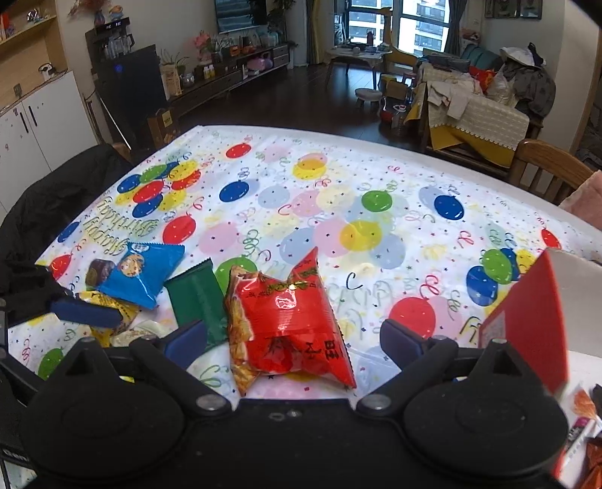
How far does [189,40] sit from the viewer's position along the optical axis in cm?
214.2

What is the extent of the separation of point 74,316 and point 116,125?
228.5 centimetres

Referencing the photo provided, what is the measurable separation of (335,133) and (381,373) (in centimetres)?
211.0

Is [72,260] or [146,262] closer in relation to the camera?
[146,262]

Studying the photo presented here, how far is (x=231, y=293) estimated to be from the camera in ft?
0.625

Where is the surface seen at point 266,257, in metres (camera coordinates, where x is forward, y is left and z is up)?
(0.274, 0.029, -0.001)

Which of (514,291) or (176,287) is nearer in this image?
(514,291)

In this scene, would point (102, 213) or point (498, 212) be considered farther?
point (102, 213)

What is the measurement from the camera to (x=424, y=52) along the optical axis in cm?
300.9

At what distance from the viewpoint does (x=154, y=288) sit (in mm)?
238

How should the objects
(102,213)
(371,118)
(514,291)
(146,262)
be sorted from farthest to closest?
1. (371,118)
2. (102,213)
3. (146,262)
4. (514,291)

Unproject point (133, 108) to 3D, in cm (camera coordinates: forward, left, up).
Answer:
(166.4, 123.7, 112.7)

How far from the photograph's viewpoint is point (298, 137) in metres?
0.440

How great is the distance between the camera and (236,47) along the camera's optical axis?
8.509ft

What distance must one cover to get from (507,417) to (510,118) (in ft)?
6.186

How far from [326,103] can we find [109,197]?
262.4 cm

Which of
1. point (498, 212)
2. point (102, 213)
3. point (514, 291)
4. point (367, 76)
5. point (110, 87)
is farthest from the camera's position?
point (367, 76)

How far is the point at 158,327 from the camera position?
0.191 meters

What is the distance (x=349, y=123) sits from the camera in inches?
84.61

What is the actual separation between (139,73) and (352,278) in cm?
227.4

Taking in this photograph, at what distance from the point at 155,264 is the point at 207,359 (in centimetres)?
10.5

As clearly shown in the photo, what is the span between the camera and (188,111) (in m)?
2.369

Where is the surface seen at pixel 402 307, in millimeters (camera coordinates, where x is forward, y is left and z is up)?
(232, -94, -45)
